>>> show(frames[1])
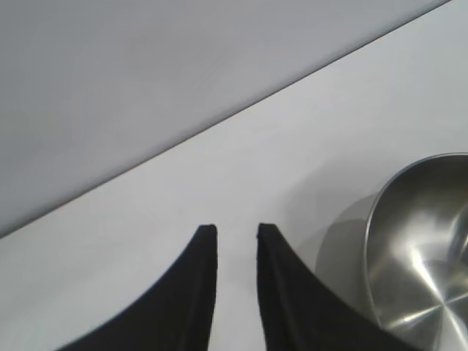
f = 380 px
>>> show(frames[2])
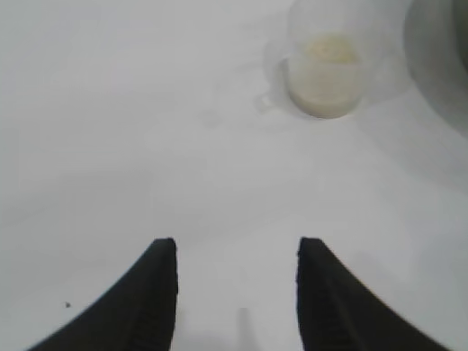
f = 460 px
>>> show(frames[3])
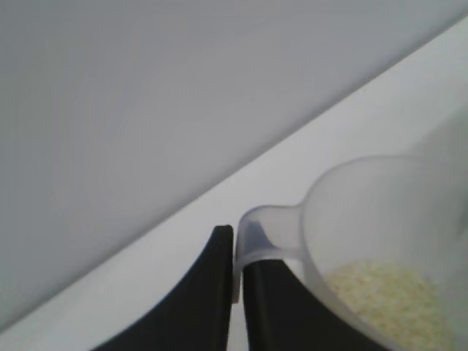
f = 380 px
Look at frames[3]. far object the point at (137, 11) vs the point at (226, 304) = point at (137, 11)
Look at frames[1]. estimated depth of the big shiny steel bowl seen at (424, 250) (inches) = 13.7
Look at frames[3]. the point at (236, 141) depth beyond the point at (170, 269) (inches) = 2.5
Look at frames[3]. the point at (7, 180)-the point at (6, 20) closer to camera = point at (6, 20)
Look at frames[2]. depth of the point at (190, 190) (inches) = 12.8
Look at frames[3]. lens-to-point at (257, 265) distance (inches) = 3.7
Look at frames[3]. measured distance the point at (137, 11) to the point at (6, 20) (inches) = 3.2
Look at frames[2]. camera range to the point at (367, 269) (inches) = 11.7
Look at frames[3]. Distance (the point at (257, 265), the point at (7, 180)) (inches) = 10.6
